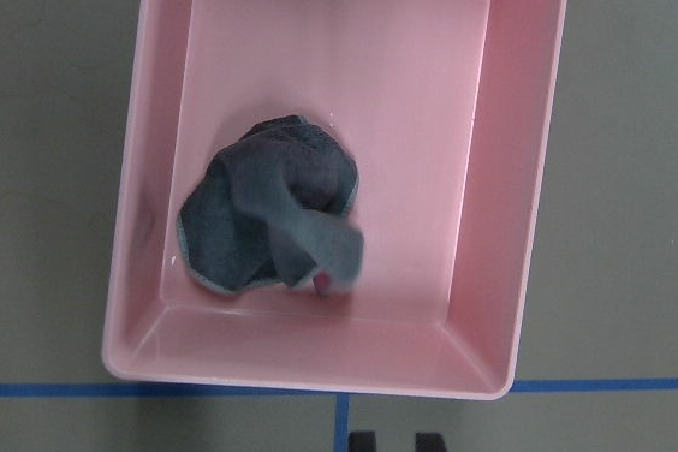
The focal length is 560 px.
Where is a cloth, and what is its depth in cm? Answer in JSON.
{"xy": [256, 196], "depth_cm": 33.6}
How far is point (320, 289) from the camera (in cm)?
42.7
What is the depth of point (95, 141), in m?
0.40
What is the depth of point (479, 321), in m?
0.39
